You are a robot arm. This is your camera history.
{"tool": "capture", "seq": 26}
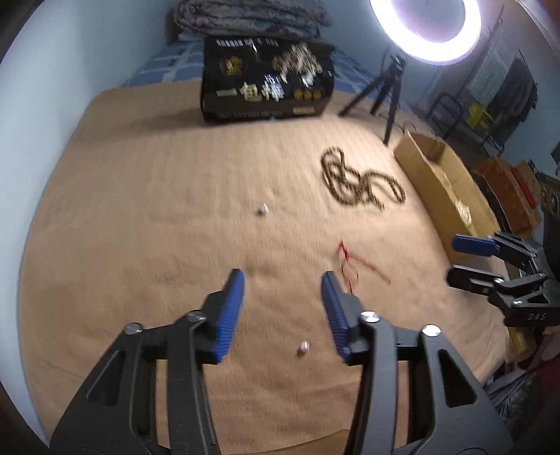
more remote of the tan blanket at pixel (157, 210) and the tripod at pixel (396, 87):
The tripod
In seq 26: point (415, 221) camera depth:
29.8 cm
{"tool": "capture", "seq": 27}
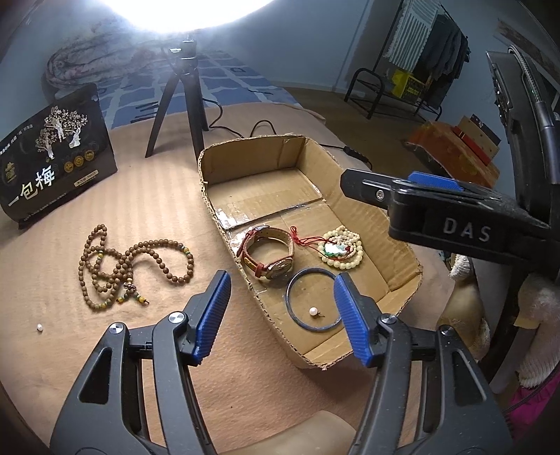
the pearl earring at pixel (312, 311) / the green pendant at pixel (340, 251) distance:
8.5 cm
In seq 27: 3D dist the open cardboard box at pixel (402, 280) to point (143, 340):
26.0 cm
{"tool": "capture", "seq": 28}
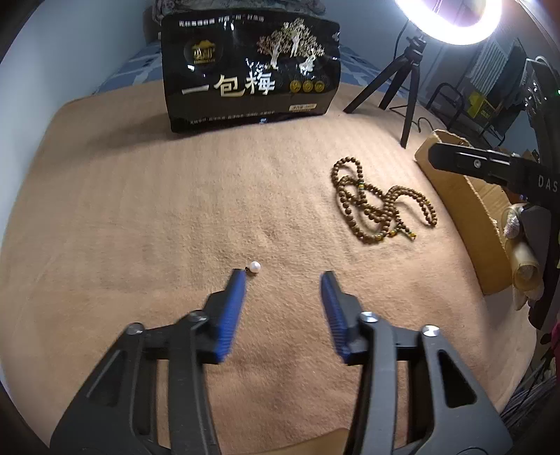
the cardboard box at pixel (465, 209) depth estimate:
21.2 cm
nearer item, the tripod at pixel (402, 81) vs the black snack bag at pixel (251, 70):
The black snack bag
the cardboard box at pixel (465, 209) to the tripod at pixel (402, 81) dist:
26.5 cm
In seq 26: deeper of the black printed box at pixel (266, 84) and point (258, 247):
The black printed box at pixel (266, 84)
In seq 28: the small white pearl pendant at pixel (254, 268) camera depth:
16.1 cm
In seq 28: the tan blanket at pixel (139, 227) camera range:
16.1 cm
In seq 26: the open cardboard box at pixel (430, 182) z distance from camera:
29.6 cm
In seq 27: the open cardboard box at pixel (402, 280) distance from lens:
22.3 cm
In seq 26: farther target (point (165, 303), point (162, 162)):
Point (162, 162)
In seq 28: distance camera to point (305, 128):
27.8 cm
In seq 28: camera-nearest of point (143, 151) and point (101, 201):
Point (101, 201)
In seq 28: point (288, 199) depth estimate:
20.6 cm
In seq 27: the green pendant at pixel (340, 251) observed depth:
25.2 cm
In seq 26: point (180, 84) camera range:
38.2 cm
